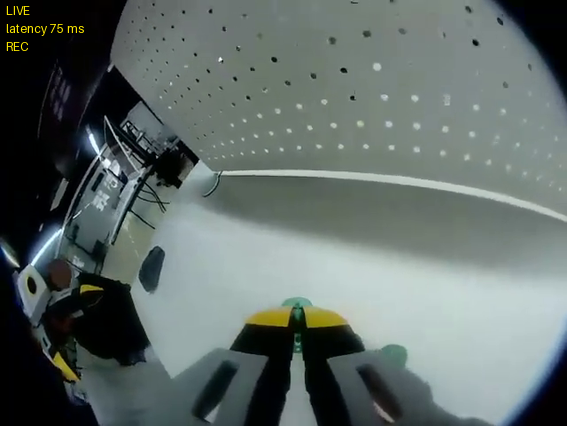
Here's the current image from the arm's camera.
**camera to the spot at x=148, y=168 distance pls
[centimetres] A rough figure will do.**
Judging by eye, the spot at x=148, y=168 is 47 cm from the camera.

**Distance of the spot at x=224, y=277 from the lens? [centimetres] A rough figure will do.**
Relative to the camera, the spot at x=224, y=277 sits at a depth of 22 cm.

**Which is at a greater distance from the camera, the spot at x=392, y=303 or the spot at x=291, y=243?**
Of the two, the spot at x=392, y=303 and the spot at x=291, y=243, the farther is the spot at x=291, y=243.

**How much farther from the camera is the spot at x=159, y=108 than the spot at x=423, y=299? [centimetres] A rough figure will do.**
Behind the spot at x=423, y=299, at a greater camera distance, sits the spot at x=159, y=108, by 10 cm.

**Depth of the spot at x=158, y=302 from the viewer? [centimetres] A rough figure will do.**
Judging by eye, the spot at x=158, y=302 is 26 cm from the camera.

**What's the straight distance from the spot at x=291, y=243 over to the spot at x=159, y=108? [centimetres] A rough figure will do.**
The 3D distance between the spot at x=291, y=243 and the spot at x=159, y=108 comes to 31 cm.

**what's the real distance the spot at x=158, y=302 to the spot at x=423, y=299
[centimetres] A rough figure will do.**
distance from the spot at x=158, y=302 to the spot at x=423, y=299 is roughly 40 cm

